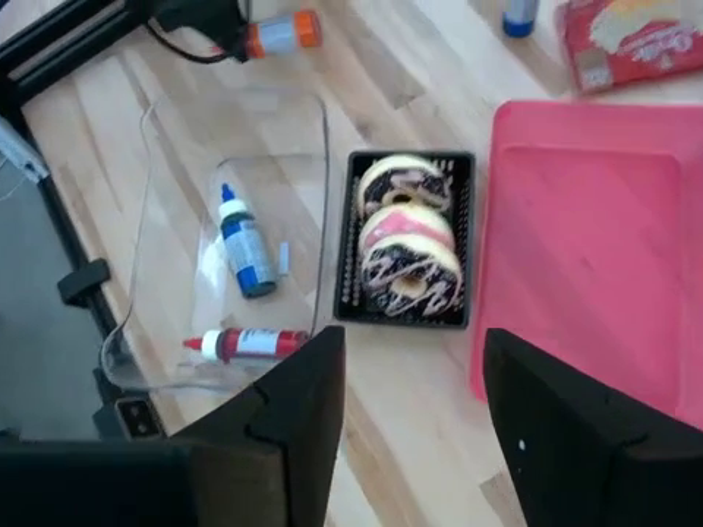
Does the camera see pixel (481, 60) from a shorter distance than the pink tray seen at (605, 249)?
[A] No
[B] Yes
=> A
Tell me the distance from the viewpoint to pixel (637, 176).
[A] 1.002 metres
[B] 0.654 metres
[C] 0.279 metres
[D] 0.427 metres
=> D
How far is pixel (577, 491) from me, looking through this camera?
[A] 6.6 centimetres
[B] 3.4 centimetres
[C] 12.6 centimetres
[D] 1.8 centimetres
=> A
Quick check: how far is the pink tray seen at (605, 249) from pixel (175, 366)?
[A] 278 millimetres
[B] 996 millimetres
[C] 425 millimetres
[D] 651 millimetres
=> C
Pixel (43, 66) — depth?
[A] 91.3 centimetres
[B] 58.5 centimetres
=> B
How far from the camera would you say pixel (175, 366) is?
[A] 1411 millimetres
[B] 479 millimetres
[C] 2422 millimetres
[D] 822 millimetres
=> B
